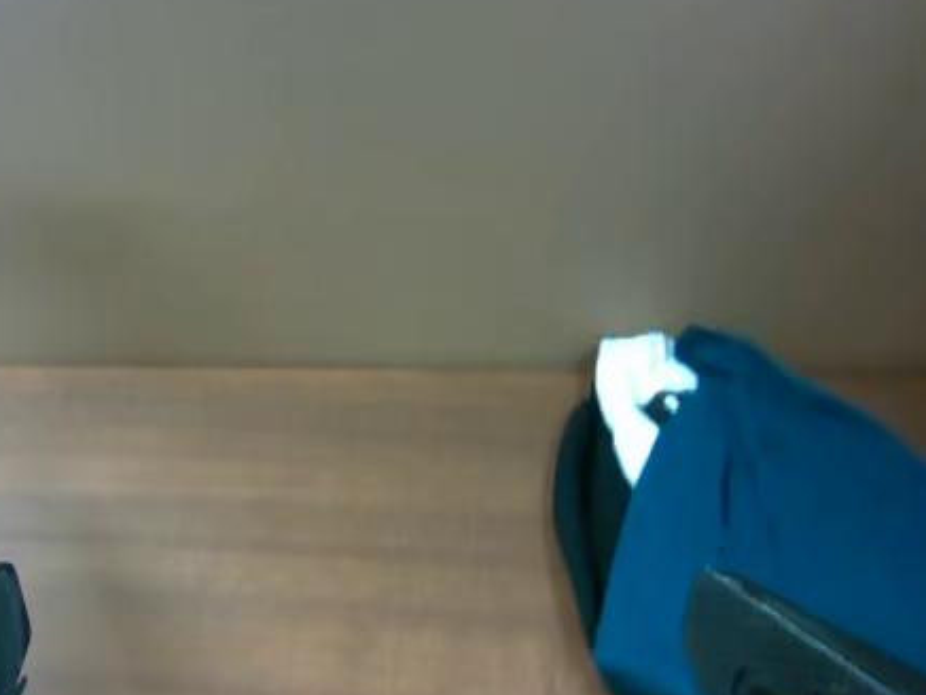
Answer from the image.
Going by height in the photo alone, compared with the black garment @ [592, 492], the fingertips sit lower.
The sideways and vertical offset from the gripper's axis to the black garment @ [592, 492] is 14.9 centimetres to the right and 21.3 centimetres down.
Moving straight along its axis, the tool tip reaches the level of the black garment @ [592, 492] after 31.6 centimetres.
